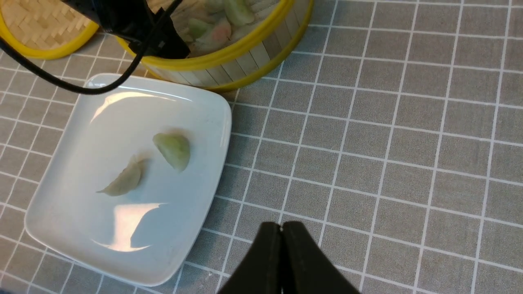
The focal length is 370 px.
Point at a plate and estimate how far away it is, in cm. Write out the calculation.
Pixel: (82, 196)
Edge pixels: (91, 268), (175, 84)
Size in pixels = sqrt((175 - 91)^2 + (268 - 84)^2) = 202 px
Actual size: about 24.0 cm
Depth = focal length * actual size / size in pixels = 370 * 24.0 / 202 = 44.0 cm
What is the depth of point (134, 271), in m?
0.42
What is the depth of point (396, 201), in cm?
37.4
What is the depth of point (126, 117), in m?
0.49
